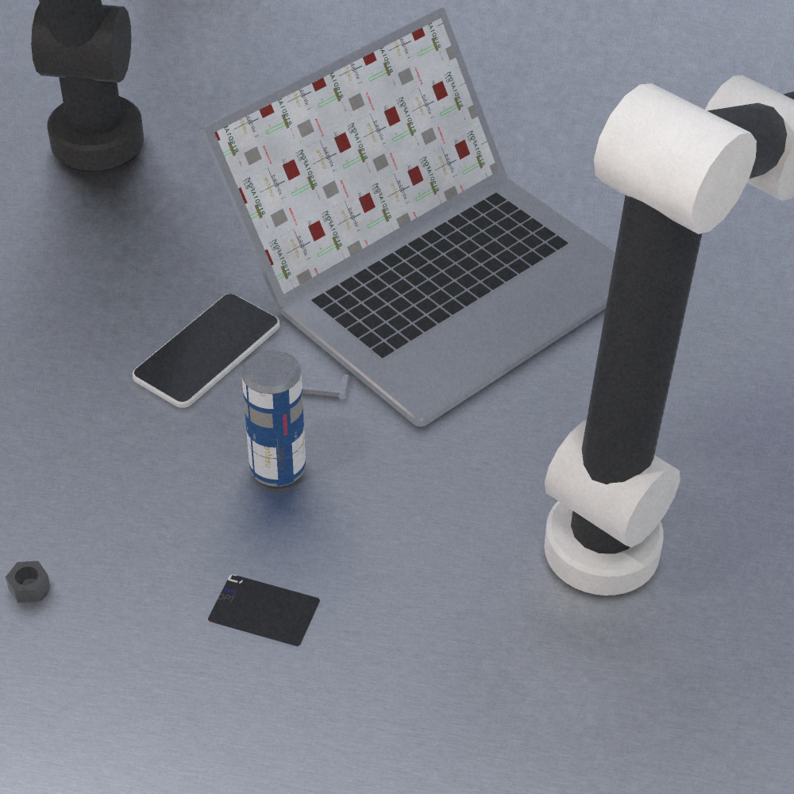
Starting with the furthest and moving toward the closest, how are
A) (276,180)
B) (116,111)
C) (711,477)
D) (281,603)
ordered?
(116,111)
(276,180)
(711,477)
(281,603)

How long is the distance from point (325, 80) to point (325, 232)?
0.156 m

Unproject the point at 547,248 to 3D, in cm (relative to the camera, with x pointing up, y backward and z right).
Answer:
(15.7, -179.3, 16.0)

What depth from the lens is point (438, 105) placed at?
1821mm

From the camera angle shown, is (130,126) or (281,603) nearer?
(281,603)

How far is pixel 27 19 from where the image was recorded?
2.102m

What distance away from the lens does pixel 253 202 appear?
67.11 inches

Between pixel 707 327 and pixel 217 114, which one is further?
pixel 217 114

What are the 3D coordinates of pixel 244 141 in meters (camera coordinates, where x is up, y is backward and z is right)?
(0.256, -1.694, -0.153)

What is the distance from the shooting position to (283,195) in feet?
5.653

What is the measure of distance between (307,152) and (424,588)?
1.631 ft

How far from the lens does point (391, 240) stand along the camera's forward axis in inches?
70.87

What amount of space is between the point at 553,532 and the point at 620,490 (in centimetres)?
10.7

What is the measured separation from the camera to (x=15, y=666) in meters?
1.439

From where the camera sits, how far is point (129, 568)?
4.960 feet

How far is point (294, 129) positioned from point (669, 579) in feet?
1.963

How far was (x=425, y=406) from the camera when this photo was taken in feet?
5.366
